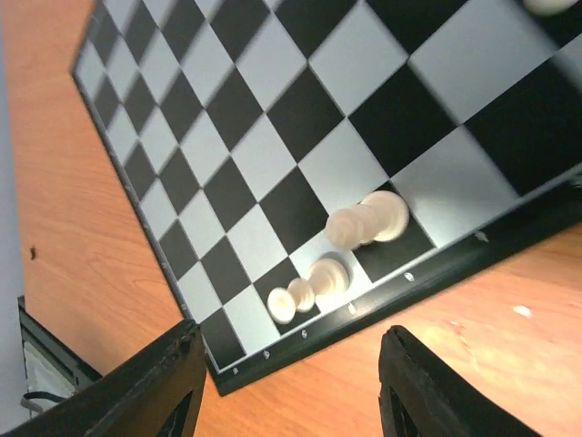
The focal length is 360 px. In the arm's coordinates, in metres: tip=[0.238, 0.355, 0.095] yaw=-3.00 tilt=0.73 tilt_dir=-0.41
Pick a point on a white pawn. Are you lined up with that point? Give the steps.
White pawn: at (378, 218)
Going straight down, the gripper lands at: (390, 280)
Offset right in the image ~ 0.005 m (as if seen from straight overhead; perspective puts the point's pixel left of the landing spot)
Offset up in the image ~ 0.029 m
Image right, in the arm's axes = (cos(yaw), sin(yaw)) = (cos(-3.00), sin(-3.00)) = (-0.990, -0.141)
Image up, in the arm's axes = (-sin(yaw), cos(yaw)) = (0.141, -0.990)
Move = offset right * image right + offset up * image up = 0.005 * (-0.990, -0.141) + 0.029 * (0.141, -0.990) = (-0.001, -0.029) m
New position = tip + move = (0.238, 0.355) + (-0.001, -0.029) = (0.237, 0.326) m
Distance to move = sqrt((-0.001)**2 + (-0.029)**2) = 0.029 m
Lined up (within 0.02 m)? 0.029 >= 0.02, so no
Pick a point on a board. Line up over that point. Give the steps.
Board: at (251, 117)
Going straight down, the gripper lands at: (390, 280)
Offset right in the image ~ -0.073 m
Offset up in the image ~ 0.071 m
Image right, in the arm's axes = (cos(yaw), sin(yaw)) = (cos(-3.00), sin(-3.00)) = (-0.990, -0.141)
Image up, in the arm's axes = (-sin(yaw), cos(yaw)) = (0.141, -0.990)
Move = offset right * image right + offset up * image up = -0.073 * (-0.990, -0.141) + 0.071 * (0.141, -0.990) = (0.082, -0.060) m
New position = tip + move = (0.238, 0.355) + (0.082, -0.060) = (0.320, 0.295) m
Distance to move = sqrt(0.082**2 + (-0.060)**2) = 0.102 m
Lined up before the move (within 0.02 m)? 0.102 >= 0.02, so no
